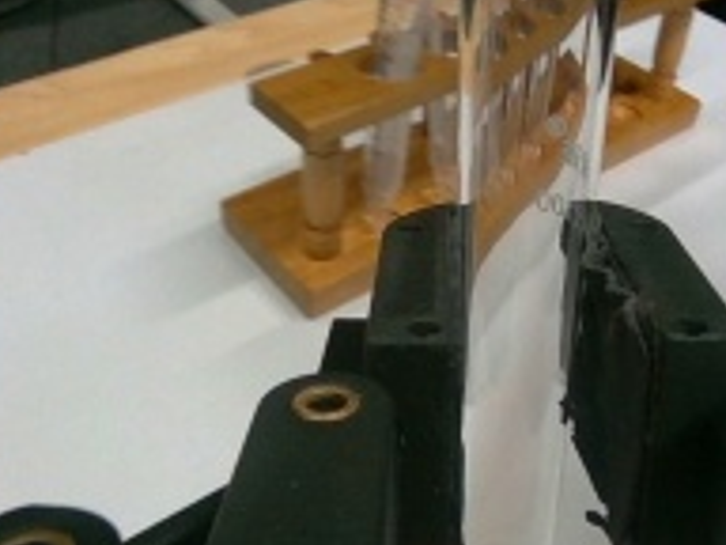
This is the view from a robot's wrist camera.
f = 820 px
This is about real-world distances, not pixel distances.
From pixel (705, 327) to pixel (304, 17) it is 51 centimeters.
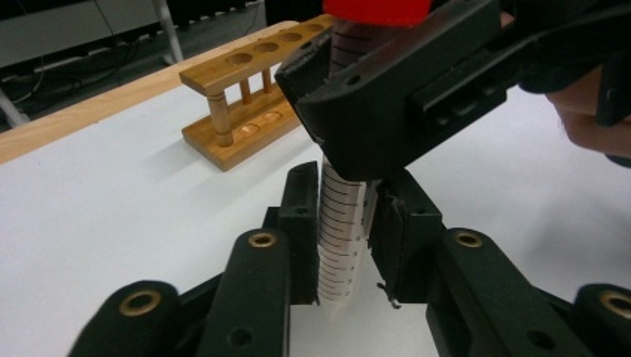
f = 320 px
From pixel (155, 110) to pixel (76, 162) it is 10 centimeters.
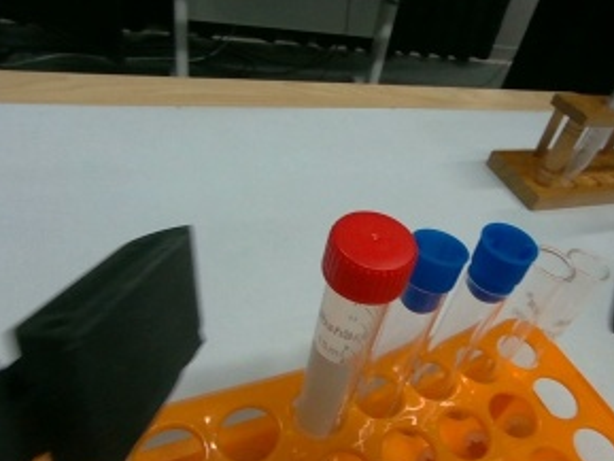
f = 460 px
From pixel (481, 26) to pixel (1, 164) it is 267 centimeters.
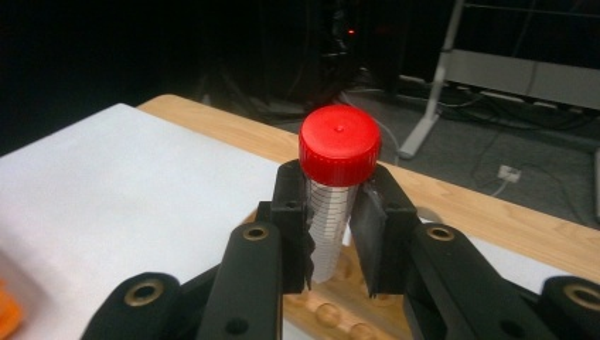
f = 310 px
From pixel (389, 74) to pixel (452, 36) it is 34 centimeters.
